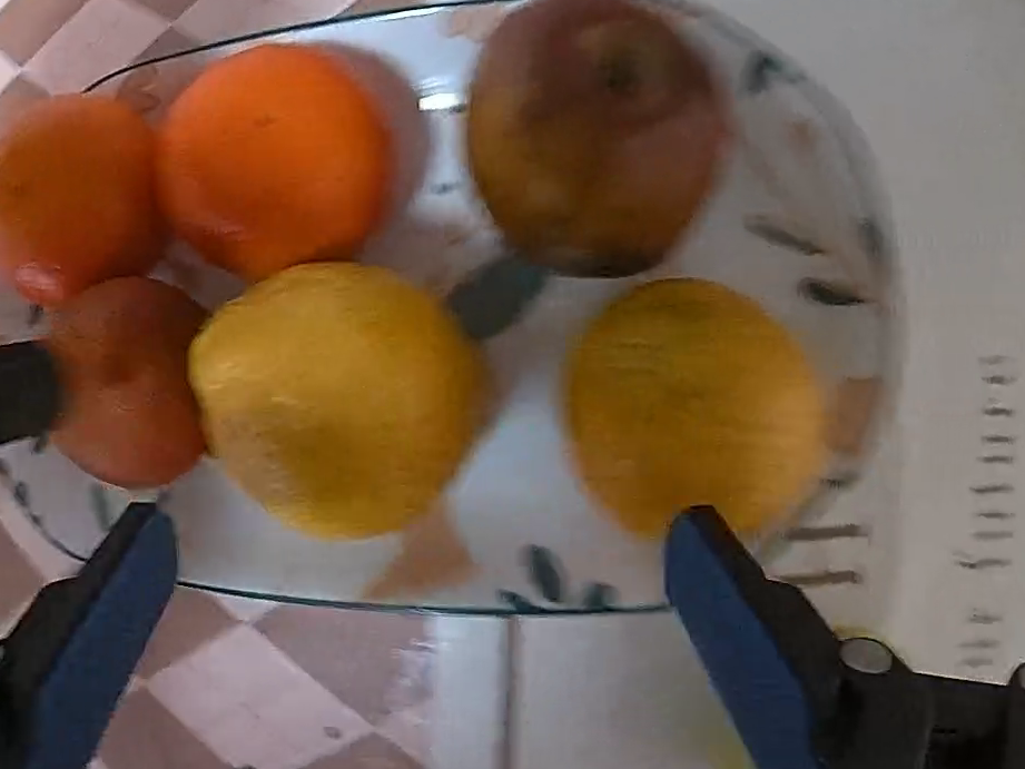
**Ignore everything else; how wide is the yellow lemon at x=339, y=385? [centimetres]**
Around 5.8 centimeters, I'd say.

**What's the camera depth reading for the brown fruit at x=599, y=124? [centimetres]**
Around 12.6 centimeters.

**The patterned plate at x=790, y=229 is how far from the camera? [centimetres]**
Roughly 16.0 centimeters.

